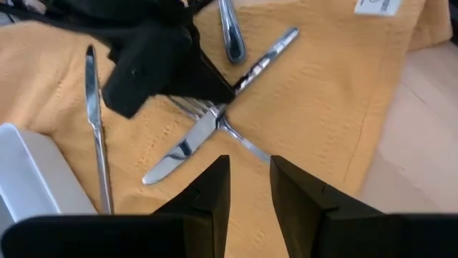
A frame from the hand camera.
1. In this image, how far are the gripper's fingertips from the silver fork at (195, 107), in cm?
around 15.0 centimeters
2. In this image, how far are the gripper's fingertips from the thin knife at (93, 97), in cm?
around 26.0 centimeters
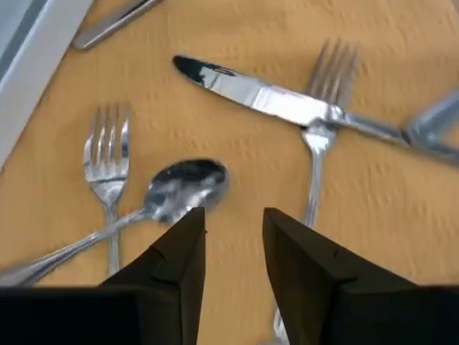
3. In this image, how far are the gripper's fingertips from the fork at (106, 149), in cm?
around 12.1 centimeters
4. In this image, how far are the gripper's fingertips from the knife at (268, 99), in cm?
around 12.8 centimeters
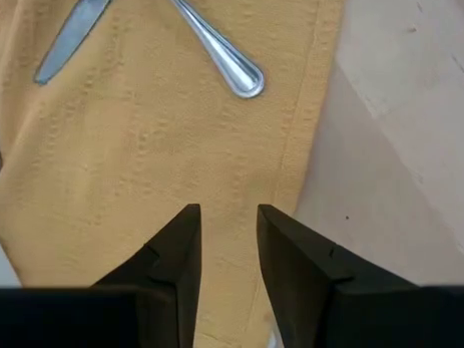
5. In this image, how far are the gripper's fingertips from the thin knife at (64, 46), in cm?
around 19.1 centimeters
6. In this image, how far are the gripper's fingertips from the shiny silver spoon-like utensil at (243, 75), in cm?
around 12.3 centimeters
